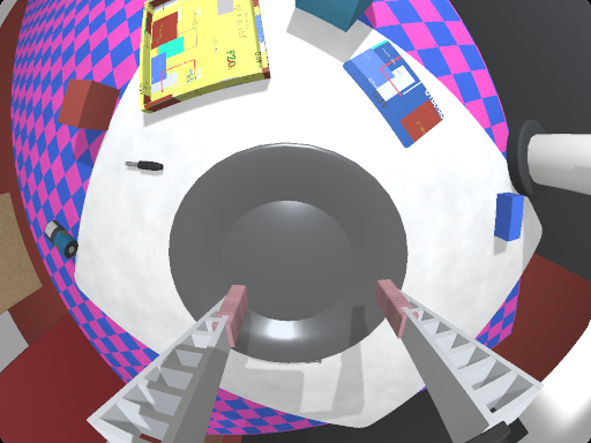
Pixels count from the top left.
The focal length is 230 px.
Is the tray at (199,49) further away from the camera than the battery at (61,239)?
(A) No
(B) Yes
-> A
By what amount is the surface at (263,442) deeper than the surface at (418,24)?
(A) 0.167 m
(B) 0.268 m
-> B
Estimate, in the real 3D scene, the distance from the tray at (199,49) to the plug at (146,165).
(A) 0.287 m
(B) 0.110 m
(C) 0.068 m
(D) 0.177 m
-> B
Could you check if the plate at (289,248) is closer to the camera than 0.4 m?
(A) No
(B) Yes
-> B
